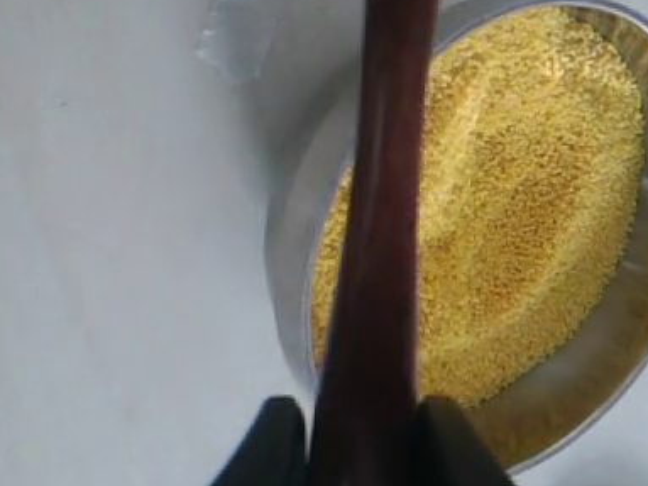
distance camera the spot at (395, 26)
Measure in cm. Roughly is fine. Approximately 11 cm
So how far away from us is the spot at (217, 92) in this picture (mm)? Approximately 233 mm
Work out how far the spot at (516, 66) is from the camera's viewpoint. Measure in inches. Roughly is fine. Approximately 9 in
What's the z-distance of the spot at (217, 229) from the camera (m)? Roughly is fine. Approximately 0.25 m
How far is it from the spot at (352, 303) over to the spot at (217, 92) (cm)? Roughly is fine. Approximately 14 cm
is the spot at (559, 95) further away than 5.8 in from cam Yes
